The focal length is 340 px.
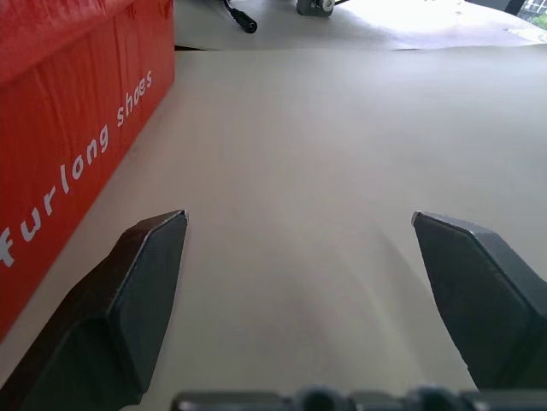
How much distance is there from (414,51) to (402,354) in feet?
0.99

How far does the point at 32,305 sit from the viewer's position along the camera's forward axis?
3.77 inches

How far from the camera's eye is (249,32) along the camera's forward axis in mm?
282

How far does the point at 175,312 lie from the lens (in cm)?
9.5

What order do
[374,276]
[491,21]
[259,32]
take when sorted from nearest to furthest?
[374,276], [259,32], [491,21]

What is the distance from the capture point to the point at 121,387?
6.7cm

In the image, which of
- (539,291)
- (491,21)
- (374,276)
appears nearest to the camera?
(539,291)

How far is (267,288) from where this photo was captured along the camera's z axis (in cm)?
10.7

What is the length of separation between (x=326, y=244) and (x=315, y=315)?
0.03m

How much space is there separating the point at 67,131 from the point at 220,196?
0.186ft

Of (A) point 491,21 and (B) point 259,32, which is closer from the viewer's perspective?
(B) point 259,32

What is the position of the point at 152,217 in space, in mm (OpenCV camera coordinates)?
(-32, 3, 92)

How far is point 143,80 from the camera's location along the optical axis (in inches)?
6.18

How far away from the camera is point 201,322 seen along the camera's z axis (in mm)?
94

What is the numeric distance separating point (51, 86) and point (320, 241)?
98 mm

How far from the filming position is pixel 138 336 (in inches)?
2.58

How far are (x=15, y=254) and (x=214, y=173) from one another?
0.08 m

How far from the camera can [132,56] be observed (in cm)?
14.1

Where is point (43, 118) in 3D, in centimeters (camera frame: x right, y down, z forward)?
(-6.3, -2.4, 9.2)

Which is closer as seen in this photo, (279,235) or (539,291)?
(539,291)

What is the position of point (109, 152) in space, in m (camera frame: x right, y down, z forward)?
(-0.065, -0.022, 0.135)

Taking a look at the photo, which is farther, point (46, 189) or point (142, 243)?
point (46, 189)
